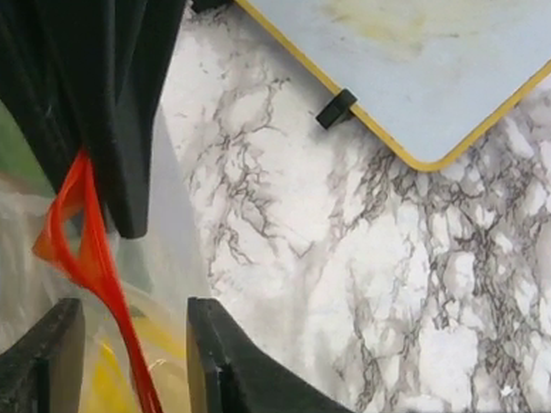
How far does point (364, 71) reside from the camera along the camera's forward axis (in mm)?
476

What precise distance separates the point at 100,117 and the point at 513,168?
18.29 inches

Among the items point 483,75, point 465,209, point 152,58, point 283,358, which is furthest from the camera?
point 465,209

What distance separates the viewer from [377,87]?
1.554 ft

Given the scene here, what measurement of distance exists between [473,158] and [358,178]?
102 mm

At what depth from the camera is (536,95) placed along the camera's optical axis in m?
0.575

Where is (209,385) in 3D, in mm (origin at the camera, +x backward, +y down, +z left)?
(-93, 28, 10)

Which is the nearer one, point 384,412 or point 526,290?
point 384,412

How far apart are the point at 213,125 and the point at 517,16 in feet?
0.711

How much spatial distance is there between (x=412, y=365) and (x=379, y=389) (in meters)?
0.030

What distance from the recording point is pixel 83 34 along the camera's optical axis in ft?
0.348

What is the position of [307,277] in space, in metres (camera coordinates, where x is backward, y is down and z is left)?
(-0.429, 0.049, -0.020)

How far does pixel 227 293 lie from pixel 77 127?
0.295 metres

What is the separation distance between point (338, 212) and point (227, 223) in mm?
84

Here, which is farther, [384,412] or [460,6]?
[460,6]

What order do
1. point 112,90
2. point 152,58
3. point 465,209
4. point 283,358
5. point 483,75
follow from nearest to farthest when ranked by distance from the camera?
point 112,90
point 152,58
point 283,358
point 483,75
point 465,209

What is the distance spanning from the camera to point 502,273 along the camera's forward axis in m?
0.474

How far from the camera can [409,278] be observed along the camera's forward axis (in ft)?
1.478

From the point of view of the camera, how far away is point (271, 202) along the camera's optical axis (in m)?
0.451

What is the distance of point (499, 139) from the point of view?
0.539 meters

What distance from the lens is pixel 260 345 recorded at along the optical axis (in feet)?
1.299

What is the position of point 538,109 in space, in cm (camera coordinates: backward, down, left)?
(-56.8, -8.0, -21.7)

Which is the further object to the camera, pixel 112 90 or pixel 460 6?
pixel 460 6
